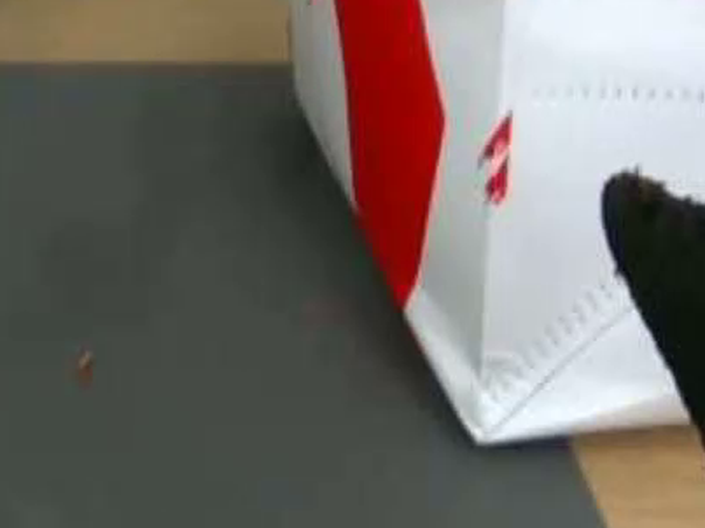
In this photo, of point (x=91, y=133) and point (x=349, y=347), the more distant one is point (x=91, y=133).
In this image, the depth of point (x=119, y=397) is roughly 12.8 in.
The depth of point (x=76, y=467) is 11.7 in.
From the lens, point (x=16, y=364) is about 13.2 in away.
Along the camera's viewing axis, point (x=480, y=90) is 11.1 in out.
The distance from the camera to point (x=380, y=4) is 11.9 in.
